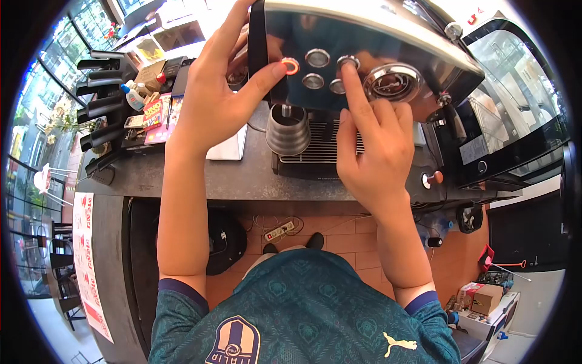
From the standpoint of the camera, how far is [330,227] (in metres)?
1.389

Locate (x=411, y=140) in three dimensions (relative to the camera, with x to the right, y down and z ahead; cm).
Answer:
(12.7, -5.2, 16.3)

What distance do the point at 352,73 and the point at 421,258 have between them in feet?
0.922

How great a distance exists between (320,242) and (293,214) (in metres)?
0.287

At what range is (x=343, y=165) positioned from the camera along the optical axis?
0.186 m

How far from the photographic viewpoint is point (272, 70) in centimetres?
14.7

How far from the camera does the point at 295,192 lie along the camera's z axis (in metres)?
0.555

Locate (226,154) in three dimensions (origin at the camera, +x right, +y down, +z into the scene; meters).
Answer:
(-0.191, -0.105, 0.524)

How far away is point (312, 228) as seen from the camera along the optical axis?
1.377m

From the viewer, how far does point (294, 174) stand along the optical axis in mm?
463

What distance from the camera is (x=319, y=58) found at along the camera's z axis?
5.39 inches

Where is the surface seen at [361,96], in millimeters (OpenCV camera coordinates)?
(63, -83, 142)

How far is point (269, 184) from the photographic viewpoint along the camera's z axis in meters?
0.559

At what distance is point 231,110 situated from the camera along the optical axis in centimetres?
14.7
